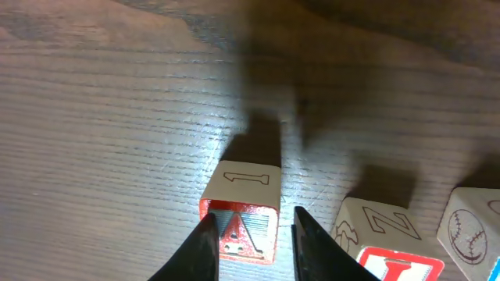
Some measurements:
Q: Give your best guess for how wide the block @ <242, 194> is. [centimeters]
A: 3 centimeters
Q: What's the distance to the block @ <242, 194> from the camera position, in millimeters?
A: 96 millimeters
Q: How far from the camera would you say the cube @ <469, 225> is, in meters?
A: 0.10 meters
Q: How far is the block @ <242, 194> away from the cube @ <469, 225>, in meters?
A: 0.09 meters
